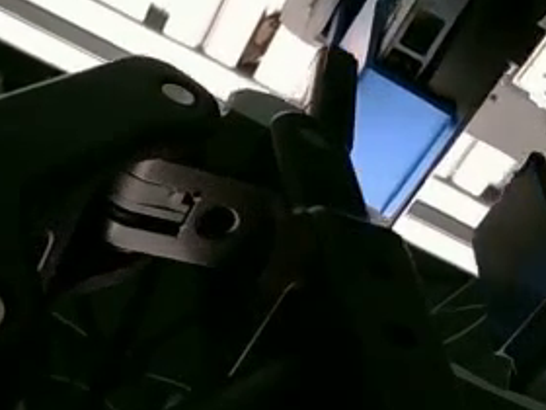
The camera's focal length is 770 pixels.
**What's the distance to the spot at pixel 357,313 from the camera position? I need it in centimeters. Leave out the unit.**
8

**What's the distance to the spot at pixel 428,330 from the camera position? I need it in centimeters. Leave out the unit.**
8

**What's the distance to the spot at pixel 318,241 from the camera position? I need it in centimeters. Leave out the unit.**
9

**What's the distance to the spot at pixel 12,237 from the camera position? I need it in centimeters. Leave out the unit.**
8

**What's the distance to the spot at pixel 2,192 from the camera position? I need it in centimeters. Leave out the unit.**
8

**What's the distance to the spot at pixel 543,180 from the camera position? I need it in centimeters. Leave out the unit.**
14

